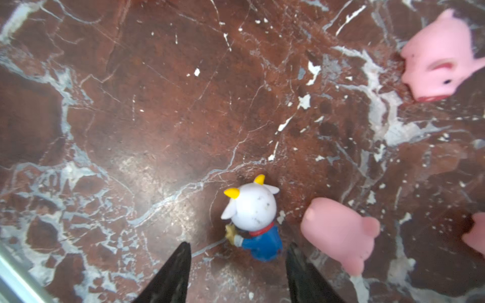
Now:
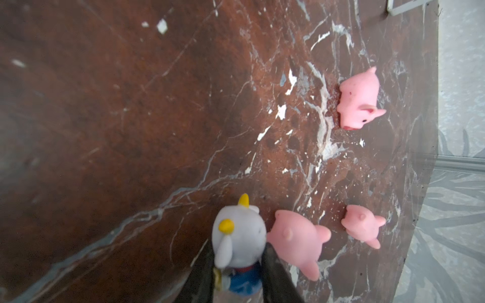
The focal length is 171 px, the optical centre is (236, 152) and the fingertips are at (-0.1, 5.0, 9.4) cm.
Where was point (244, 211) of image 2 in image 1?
[254, 185]
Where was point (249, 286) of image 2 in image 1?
[261, 250]
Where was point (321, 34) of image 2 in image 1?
[350, 13]
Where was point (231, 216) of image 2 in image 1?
[243, 187]
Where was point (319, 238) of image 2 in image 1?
[366, 230]
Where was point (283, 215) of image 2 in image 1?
[315, 200]
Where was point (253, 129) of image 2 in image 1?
[272, 122]
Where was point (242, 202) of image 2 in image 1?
[256, 180]
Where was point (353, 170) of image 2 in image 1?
[478, 159]
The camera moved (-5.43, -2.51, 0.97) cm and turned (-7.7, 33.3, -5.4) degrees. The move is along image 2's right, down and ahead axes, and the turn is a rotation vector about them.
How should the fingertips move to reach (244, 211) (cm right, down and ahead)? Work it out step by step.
Same point in image 1: (254, 185)
Lens distortion: small
With the camera's turn undone = (254, 185) rotated by (7.7, -33.3, 5.4) degrees = (146, 160)
Parallax in x = 146 - 244 = -98 px
Pixels from centre = 146 - 236 = -90 px
Depth = (focal length * move right - pixels from centre * move ahead) / parallax = (171 * (-5.43) - (-90) * 0.97) / (-98) = (-928.53 - (-87.3)) / (-98) = -841.23 / (-98) = 8.6 cm
Right of the camera ≈ 0.4 cm
Down from the camera ≈ 2.8 cm
From the fingertips = (right, down, depth) - fingertips = (0.4, 2.8, 8.6) - (-0.1, 5.0, 9.4) = (0.5, -2.2, -0.8) cm
Between the fingers? no
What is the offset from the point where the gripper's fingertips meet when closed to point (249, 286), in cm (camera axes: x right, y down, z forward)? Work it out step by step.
Same point in image 1: (261, 250)
Lens distortion: small
With the camera's turn undone = (261, 250) rotated by (7.7, -33.3, 5.4) degrees = (149, 226)
Parallax in x = 149 - 249 = -100 px
Pixels from centre = 149 - 236 = -87 px
Depth = (focal length * move right - pixels from centre * move ahead) / parallax = (171 * (-5.43) - (-87) * 0.97) / (-100) = (-928.53 - (-84.39)) / (-100) = -844.14 / (-100) = 8.4 cm
Right of the camera ≈ 0.6 cm
Down from the camera ≈ 6.2 cm
From the fingertips = (right, down, depth) - fingertips = (0.6, 6.2, 8.4) - (-0.1, 5.0, 9.4) = (0.7, 1.2, -1.0) cm
Between the fingers? yes
